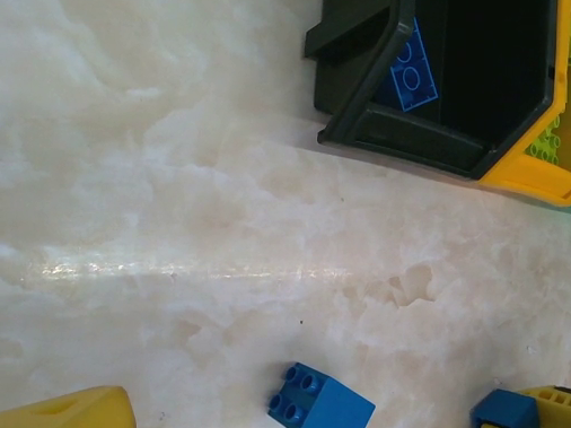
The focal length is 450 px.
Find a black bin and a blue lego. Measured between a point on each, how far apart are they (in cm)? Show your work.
Black bin: at (486, 26), depth ≈ 27.9 cm
Blue lego: at (409, 83), depth ≈ 25.0 cm
Offset in the image plane ≈ 7.1 cm
Depth offset = 27.9 − 25.0 = 2.9 cm
Straight-line distance = √(offset in the image plane² + depth offset²) = √(7.1² + 2.9²) = 7.7 cm
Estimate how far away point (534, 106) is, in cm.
24.9
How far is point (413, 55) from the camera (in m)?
0.250
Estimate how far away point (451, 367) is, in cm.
32.5
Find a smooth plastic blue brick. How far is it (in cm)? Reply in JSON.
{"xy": [314, 405], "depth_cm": 21.5}
